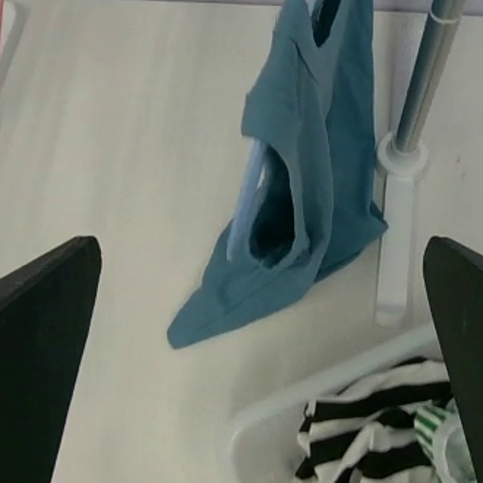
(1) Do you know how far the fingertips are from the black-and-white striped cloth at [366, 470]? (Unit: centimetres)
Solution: About 33.2 cm straight-line.
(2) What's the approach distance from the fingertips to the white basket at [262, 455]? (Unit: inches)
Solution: Around 1.9 in to go.
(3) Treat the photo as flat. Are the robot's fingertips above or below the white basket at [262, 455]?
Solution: In the photo, the robot's fingertips are above the white basket at [262, 455].
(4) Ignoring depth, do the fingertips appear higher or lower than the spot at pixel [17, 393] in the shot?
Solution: In the shot, the fingertips appear higher than the spot at pixel [17, 393].
